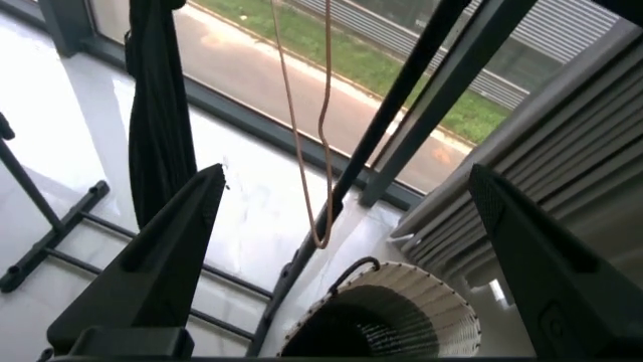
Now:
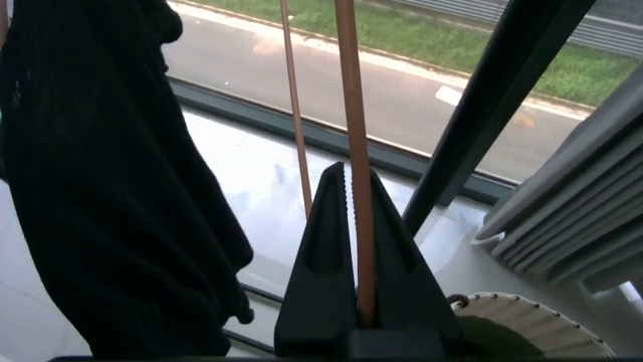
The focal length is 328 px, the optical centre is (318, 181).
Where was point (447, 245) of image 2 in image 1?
[367, 241]
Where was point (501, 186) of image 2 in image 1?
[413, 195]
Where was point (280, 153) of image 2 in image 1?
[226, 142]
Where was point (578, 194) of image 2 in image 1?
[467, 200]
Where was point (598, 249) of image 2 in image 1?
[477, 248]
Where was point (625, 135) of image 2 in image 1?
[500, 156]
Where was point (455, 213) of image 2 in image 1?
[376, 214]
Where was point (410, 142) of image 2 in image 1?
[345, 149]
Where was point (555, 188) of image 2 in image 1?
[452, 195]
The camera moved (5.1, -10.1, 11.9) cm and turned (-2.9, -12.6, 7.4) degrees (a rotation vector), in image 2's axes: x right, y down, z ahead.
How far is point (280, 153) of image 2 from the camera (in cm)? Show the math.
Match in image 1: (226, 142)
Lens distortion: small
With the camera's turn undone = (226, 142) rotated by (2.9, 12.6, -7.4) degrees = (295, 134)
Disparity in y = 134 − 153 = -19 px
Pixels from centre = 134 − 181 = -47 px
Depth = (focal length × move down − pixels from centre × move ahead) ÷ disparity = (328 × (-10.1) − (-47) × 11.9) ÷ (-19) = (-3312.8 − (-559.3)) ÷ (-19) = -2753.5 ÷ (-19) = 144.9 cm
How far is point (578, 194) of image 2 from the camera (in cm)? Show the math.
Match in image 1: (467, 200)
Lens distortion: small
With the camera's turn undone = (467, 200) rotated by (2.9, 12.6, -7.4) degrees = (566, 158)
Disparity in y = 158 − 194 = -36 px
Pixels from centre = 158 − 181 = -23 px
Depth = (focal length × move down − pixels from centre × move ahead) ÷ disparity = (328 × (-10.1) − (-23) × 11.9) ÷ (-36) = (-3312.8 − (-273.7)) ÷ (-36) = -3039.1 ÷ (-36) = 84.4 cm
